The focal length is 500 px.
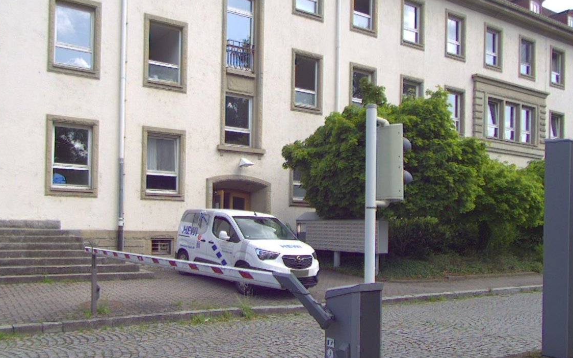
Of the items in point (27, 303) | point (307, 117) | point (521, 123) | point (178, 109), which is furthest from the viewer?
point (521, 123)

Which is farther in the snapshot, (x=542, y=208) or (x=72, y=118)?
(x=72, y=118)

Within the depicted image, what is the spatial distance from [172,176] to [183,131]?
149cm

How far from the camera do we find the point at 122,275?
37.5ft

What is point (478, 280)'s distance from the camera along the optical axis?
1498 centimetres

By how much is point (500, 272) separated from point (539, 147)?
12.3m

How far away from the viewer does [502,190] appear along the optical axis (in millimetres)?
17316

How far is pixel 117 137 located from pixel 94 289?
21.7ft

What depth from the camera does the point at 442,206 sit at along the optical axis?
15.1 m

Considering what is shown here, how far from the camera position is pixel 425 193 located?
14523mm

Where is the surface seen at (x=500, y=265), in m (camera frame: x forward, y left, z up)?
(17.82, -7.07, -2.82)

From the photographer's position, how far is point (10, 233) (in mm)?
11277

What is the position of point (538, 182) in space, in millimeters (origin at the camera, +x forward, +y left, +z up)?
(5698, -2607, -53)

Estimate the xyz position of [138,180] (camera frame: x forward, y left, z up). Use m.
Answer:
(15.52, 4.71, -0.04)

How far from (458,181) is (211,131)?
788cm

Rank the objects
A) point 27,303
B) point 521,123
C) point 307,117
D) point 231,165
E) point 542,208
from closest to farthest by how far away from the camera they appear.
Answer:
point 542,208
point 27,303
point 231,165
point 307,117
point 521,123

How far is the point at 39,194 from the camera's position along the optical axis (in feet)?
44.8

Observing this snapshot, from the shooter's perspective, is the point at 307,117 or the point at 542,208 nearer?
the point at 542,208

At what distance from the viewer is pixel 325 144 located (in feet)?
48.7

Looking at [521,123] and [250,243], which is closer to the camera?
[250,243]

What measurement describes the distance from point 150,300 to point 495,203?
40.6ft

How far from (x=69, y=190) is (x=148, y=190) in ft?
8.10

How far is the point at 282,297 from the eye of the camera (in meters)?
10.4
